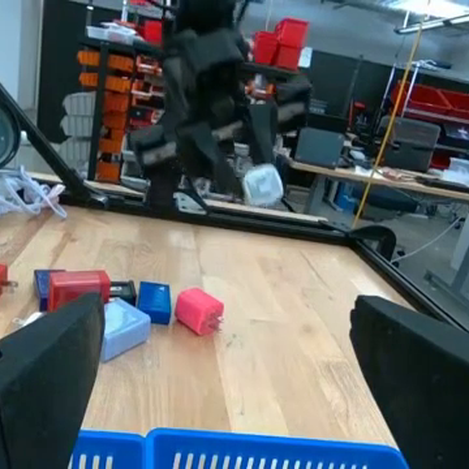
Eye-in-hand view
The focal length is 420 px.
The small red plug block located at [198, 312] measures 5.0 centimeters across.
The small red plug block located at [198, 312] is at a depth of 42.4 centimeters.
